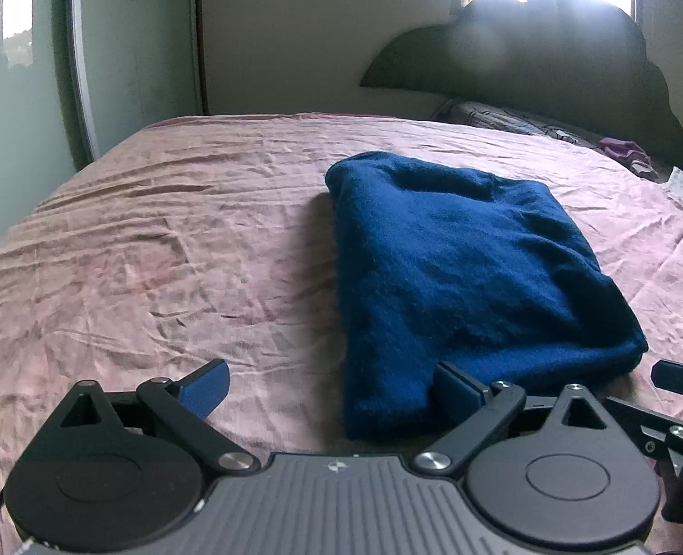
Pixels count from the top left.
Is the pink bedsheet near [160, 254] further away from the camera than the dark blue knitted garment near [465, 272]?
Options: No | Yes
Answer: Yes
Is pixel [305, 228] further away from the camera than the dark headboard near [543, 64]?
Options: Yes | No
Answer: No
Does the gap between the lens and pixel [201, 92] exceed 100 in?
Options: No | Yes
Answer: No
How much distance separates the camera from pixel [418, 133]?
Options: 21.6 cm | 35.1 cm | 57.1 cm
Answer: 57.1 cm
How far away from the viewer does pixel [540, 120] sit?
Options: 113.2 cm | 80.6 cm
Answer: 113.2 cm
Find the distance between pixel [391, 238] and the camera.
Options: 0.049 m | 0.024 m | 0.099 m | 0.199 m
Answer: 0.199 m
